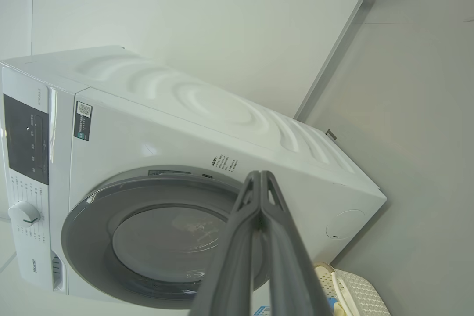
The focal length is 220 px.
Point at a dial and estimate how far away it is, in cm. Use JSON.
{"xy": [23, 212], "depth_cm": 41.7}
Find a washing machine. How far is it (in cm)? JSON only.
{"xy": [136, 144], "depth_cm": 39.3}
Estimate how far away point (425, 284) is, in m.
0.43
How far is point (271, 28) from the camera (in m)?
0.86
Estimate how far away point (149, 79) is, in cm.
51.2
